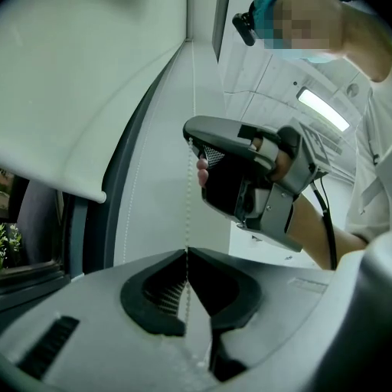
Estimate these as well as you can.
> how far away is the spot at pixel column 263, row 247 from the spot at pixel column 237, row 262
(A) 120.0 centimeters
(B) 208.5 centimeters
B
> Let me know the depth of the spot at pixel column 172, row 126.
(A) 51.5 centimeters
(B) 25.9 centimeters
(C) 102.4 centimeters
B
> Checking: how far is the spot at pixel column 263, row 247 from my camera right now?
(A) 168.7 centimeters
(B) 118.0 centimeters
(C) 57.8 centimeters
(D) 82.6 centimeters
A
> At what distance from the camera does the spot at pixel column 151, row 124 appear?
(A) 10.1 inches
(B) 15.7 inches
A
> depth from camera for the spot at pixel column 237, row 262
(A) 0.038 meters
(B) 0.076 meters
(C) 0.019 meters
B
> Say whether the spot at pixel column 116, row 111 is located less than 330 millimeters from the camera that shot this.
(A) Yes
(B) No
A
